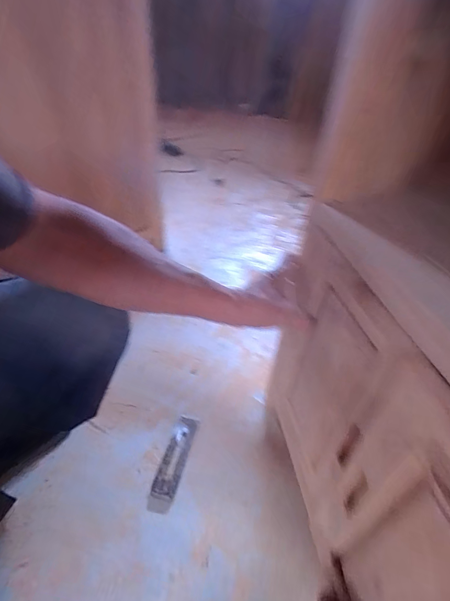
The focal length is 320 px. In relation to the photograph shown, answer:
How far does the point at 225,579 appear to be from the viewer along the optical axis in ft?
1.56

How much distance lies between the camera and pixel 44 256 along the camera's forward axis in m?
0.32

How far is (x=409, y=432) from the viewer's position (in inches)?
9.73

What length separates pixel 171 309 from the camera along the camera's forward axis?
0.40 metres

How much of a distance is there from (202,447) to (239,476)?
87 millimetres

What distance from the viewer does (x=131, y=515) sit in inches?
21.11

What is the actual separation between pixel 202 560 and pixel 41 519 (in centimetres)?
26.2

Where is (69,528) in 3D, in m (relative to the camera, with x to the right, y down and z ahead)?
(-0.243, 0.356, 0.520)

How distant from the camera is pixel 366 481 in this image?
1.022 feet

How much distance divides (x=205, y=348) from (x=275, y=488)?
34.8cm

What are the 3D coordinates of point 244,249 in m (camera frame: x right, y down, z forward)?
(0.080, -0.205, 1.264)

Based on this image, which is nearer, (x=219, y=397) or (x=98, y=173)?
(x=219, y=397)

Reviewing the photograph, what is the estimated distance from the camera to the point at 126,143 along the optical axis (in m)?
0.91

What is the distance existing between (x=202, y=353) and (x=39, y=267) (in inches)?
20.43

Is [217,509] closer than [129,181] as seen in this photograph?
Yes

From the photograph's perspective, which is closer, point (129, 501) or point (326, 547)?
point (326, 547)

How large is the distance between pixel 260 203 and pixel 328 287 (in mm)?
1363

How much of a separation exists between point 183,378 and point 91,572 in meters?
0.35

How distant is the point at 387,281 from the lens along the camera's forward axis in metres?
0.29

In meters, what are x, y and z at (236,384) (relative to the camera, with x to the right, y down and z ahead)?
(0.027, 0.189, 0.731)

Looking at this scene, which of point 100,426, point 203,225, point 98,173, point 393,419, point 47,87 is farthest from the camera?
point 203,225

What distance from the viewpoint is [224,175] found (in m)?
2.02

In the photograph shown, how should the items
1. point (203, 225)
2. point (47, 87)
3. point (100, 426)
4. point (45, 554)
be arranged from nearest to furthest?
point (45, 554)
point (100, 426)
point (47, 87)
point (203, 225)
